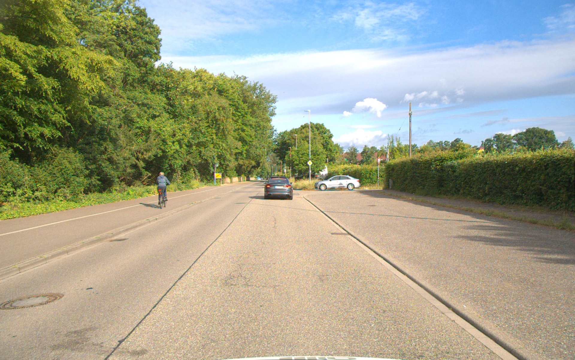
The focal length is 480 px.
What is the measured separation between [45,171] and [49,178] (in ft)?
3.31

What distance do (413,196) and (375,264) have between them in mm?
21051

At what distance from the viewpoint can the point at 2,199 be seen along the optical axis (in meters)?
17.2

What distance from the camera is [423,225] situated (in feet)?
49.7

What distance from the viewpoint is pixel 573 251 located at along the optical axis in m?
9.37

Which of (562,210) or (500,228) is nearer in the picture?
(500,228)

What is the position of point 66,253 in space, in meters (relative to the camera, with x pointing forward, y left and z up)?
(10.57, 4.94, -1.60)

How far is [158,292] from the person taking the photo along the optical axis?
6.65 meters

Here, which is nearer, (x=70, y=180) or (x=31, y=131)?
(x=31, y=131)

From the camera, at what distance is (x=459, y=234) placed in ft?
41.5

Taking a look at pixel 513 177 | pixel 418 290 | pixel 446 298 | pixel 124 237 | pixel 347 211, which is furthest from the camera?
pixel 347 211

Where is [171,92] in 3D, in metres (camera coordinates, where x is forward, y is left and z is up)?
(42.07, 10.55, 7.03)

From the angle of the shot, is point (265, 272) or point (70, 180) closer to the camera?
point (265, 272)

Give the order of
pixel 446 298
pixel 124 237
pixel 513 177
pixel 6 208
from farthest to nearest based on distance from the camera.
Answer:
pixel 513 177 > pixel 6 208 > pixel 124 237 > pixel 446 298

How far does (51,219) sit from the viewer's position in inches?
691

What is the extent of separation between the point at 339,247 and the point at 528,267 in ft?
13.7

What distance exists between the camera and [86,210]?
2205cm

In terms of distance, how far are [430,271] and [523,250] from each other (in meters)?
2.85

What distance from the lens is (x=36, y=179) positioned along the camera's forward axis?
2066cm

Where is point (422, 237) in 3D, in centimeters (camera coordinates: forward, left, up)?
(1230, -331, -146)

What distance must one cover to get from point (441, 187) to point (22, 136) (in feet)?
69.5

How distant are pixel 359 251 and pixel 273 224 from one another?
6.03m

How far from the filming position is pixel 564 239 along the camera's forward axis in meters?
10.8
